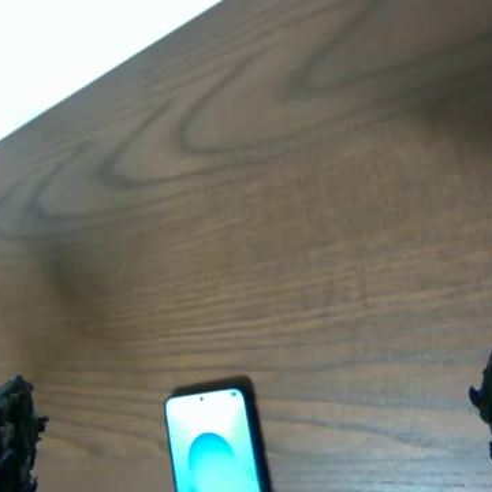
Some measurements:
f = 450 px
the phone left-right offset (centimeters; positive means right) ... -2
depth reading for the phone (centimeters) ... 31
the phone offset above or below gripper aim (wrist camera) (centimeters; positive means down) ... 16
